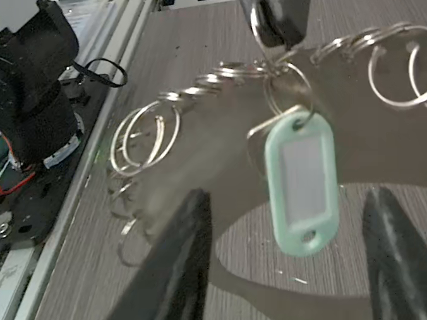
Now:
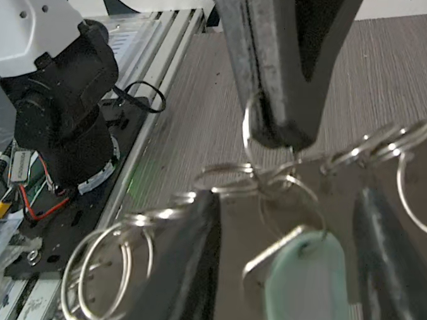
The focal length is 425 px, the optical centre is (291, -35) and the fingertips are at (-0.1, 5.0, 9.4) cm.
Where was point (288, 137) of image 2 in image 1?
[285, 31]
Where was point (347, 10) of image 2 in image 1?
out of view
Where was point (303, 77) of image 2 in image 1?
out of view
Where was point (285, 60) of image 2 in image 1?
out of view
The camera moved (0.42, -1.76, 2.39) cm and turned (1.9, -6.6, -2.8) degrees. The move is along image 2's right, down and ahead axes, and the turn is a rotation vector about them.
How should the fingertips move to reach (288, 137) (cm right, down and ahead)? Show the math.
In image 1: (285, 31)
Lens distortion: small
Without the rotation = (285, 31) rotated by (-1.9, 6.6, 2.8) degrees = (331, 47)
Parallax in y = 47 − 137 = -90 px
Pixels from centre = 47 − (-35) = 82 px
Depth = (focal length × move down − pixels from centre × move ahead) ÷ parallax = (425 × (-1.76) − 82 × 2.39) ÷ (-90) = (-748 − 195.98) ÷ (-90) = -943.98 ÷ (-90) = 10.5 cm
Right of the camera ≈ -0.1 cm
Down from the camera ≈ 4.0 cm
Offset = (right, down, depth) − fingertips = (-0.1, 4.0, 10.5) − (-0.1, 5.0, 9.4) = (0.0, -1.0, 1.1) cm
Between the fingers? maybe
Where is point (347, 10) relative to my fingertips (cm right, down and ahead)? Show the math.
In image 1: out of view, so can't triangulate
Depth ≈ 14.7 cm
Right of the camera ≈ 1.9 cm
Down from the camera ≈ 1.4 cm
Offset = (right, down, depth) − fingertips = (1.9, 1.4, 14.7) − (-0.1, 5.0, 9.4) = (2.0, -3.6, 5.3) cm
Between the fingers? no
